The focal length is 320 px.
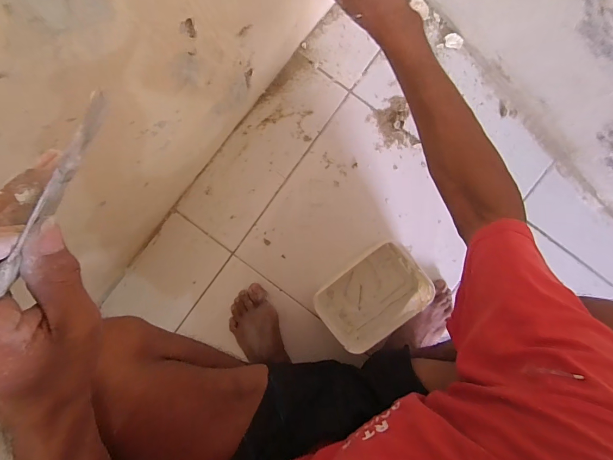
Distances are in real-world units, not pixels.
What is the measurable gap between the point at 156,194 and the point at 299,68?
0.37 m

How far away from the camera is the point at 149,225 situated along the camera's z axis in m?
0.64

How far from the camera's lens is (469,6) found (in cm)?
56.5

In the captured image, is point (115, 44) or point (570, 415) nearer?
point (570, 415)

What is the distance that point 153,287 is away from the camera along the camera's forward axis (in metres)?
0.69

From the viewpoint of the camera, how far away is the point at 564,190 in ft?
2.04

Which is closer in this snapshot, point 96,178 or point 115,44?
point 115,44

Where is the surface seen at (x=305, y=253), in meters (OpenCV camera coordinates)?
(-0.003, 0.049, 0.664)

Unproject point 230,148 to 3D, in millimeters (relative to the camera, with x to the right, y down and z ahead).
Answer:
(-156, -168, 661)

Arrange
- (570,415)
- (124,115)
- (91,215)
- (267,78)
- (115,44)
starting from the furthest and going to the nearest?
(267,78) → (91,215) → (124,115) → (115,44) → (570,415)

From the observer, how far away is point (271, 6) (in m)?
0.46

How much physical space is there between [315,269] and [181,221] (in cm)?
29.7

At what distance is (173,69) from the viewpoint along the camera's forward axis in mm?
379

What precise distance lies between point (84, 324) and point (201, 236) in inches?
19.81

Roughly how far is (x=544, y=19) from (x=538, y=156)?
0.832 feet

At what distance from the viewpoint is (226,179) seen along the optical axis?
0.66 meters

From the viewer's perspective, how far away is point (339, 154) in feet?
2.12

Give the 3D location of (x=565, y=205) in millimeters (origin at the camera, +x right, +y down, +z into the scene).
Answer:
(506, -47, 628)

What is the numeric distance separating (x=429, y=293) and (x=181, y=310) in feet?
1.66

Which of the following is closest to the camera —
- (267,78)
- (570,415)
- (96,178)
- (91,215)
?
(570,415)

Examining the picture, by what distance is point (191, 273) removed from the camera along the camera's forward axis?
0.68 m

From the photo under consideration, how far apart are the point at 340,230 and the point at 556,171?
1.432 feet

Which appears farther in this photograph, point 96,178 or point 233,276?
point 233,276
